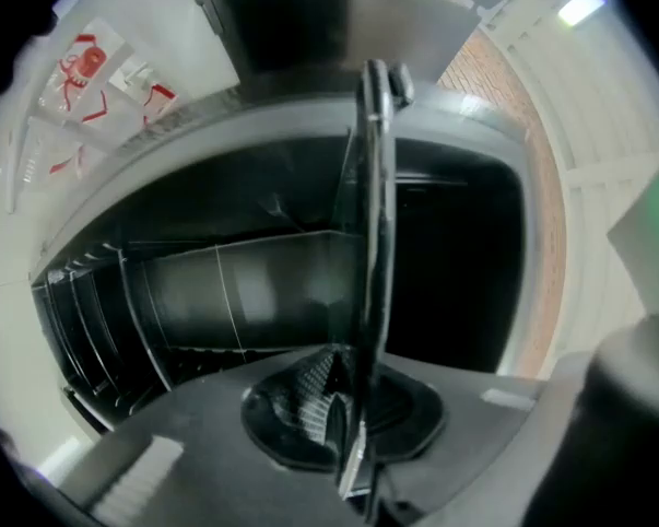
How far off is pixel [246, 290] from whoever took this picture? Measure in millimeters. Write numbers in words. Answer: three hundred forty millimetres
Pixel [235, 340] to pixel [283, 339], how far? Measure in millimeters. Write numbers in words. Answer: one hundred twenty millimetres
depth from camera for pixel [261, 238]
Measure in millimeters. Write numbers in words. Answer: three hundred thirty-nine millimetres
Given 200 millimetres, is pixel [322, 301] nearer the camera than that? Answer: no
